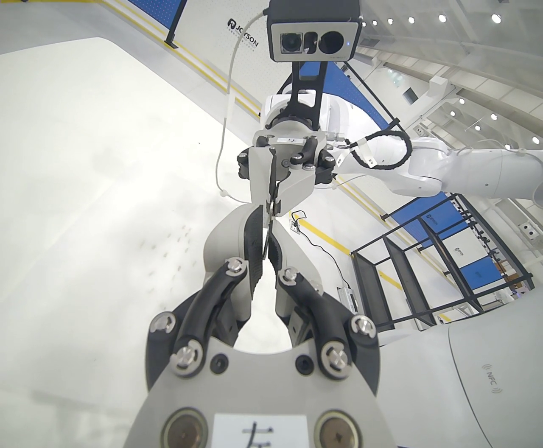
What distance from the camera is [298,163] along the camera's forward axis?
161 mm

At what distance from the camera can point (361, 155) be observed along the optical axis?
0.835ft

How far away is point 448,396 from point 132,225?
513mm

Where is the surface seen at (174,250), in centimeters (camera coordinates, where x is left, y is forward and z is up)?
(11.9, 27.0, -3.6)

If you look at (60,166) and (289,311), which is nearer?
(289,311)

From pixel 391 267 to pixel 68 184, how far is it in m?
3.464

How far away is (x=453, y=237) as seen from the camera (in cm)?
427.3

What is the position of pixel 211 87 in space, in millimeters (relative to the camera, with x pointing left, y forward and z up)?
(661, 2521, 1734)

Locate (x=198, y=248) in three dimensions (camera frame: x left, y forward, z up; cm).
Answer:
(9.6, 29.7, -3.6)

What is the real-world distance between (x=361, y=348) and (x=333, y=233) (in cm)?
233.6

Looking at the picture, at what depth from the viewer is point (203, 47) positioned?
96.50 inches

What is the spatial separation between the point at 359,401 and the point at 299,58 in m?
0.213

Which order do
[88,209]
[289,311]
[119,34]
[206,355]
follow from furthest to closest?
1. [119,34]
2. [88,209]
3. [289,311]
4. [206,355]

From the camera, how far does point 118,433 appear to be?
150mm

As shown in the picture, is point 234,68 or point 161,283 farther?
point 234,68

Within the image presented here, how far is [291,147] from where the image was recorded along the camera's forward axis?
7.16 inches

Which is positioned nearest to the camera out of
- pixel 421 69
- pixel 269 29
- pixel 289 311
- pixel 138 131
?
pixel 289 311

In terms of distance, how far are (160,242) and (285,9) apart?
0.871 feet

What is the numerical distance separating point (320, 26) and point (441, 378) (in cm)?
47.5

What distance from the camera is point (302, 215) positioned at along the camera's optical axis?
2.070 meters

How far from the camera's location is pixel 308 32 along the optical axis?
14.0 centimetres

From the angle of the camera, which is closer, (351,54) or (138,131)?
(351,54)

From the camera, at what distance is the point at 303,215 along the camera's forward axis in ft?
6.902
